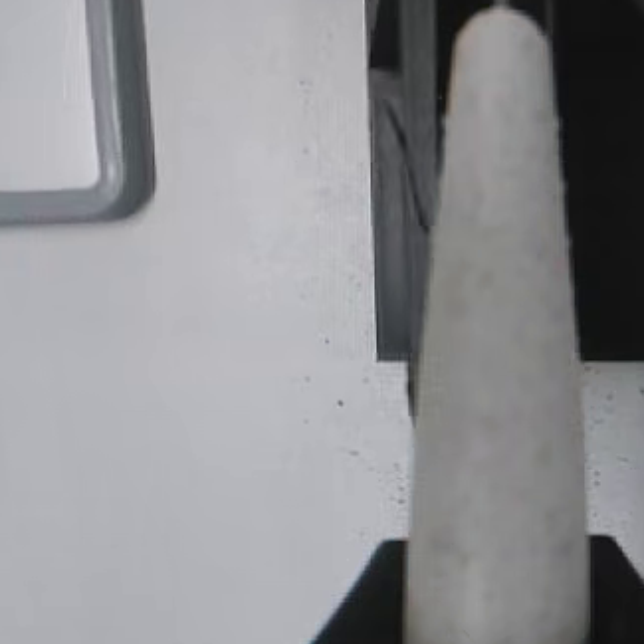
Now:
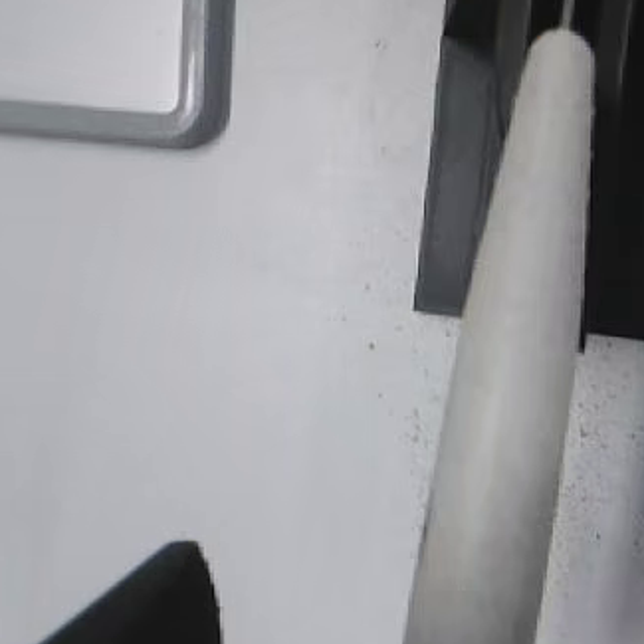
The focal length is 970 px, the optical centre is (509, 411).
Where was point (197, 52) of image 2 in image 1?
[111, 119]
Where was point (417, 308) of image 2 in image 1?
[380, 356]
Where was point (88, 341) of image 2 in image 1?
[44, 435]
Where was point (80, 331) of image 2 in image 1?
[34, 426]
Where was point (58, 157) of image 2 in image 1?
out of view
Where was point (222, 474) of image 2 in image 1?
[204, 554]
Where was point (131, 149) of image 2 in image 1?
[59, 229]
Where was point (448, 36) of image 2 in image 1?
[376, 68]
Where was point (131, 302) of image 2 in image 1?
[83, 388]
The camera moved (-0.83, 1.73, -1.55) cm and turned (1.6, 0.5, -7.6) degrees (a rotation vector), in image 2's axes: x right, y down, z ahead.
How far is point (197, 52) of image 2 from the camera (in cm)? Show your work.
In image 1: (111, 119)
Lens distortion: small
Without the rotation = (111, 119) rotated by (-1.6, -0.5, 7.6) degrees = (145, 97)
Disparity in x = 145 - 197 = -52 px
Pixels from centre = 145 - 509 = -364 px
Depth = (focal length * move right - pixels from centre * move ahead) / disparity = (970 * (-0.83) - (-364) * (-1.55)) / (-52) = (-805.1 - 564.2) / (-52) = -1369.3 / (-52) = 26.3 cm
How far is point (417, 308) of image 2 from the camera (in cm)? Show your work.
In image 1: (380, 356)
Lens distortion: small
Without the rotation = (380, 356) rotated by (-1.6, -0.5, 7.6) degrees = (378, 366)
Disparity in y = 366 - 308 = 58 px
Pixels from centre = 366 - 411 = -45 px
Depth = (focal length * move down - pixels from centre * move ahead) / disparity = (970 * 1.73 - (-45) * (-1.55)) / 58 = (1678.1 - 69.75) / 58 = 1608.35 / 58 = 27.7 cm
